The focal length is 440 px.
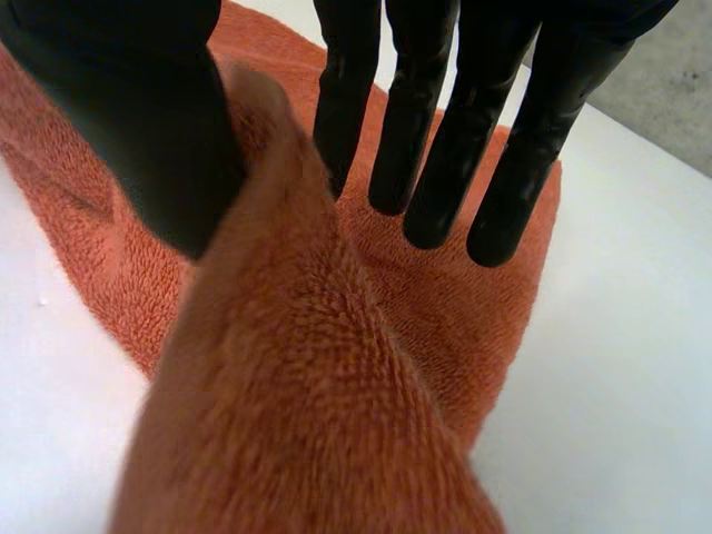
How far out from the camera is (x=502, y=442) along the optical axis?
247 mm

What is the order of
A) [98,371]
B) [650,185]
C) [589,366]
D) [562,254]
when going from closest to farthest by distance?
[98,371] < [589,366] < [562,254] < [650,185]

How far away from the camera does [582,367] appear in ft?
0.947

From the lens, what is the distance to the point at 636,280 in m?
0.354

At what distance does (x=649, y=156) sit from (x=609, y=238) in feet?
0.648

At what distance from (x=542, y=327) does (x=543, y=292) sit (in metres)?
0.032

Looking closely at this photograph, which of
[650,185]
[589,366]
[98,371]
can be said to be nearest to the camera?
[98,371]

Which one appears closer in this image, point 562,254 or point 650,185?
point 562,254

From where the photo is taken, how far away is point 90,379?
22.8cm

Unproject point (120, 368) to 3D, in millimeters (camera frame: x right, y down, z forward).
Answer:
(-123, 56, 231)

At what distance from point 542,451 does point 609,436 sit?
4.8cm

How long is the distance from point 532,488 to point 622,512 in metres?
0.050

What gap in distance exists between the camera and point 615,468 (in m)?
0.250

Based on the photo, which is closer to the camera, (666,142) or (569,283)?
(569,283)

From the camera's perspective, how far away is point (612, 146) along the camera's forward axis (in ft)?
1.610

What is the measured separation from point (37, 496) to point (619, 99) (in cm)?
66.3

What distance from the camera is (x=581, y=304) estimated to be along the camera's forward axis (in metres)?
0.325

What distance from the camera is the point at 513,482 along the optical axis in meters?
0.235

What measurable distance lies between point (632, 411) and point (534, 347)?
70 mm

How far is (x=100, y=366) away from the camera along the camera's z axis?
232mm

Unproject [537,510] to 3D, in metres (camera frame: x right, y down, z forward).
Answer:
(0.098, 0.130, 0.229)

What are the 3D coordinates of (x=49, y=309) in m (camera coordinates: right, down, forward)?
(-0.169, 0.026, 0.243)
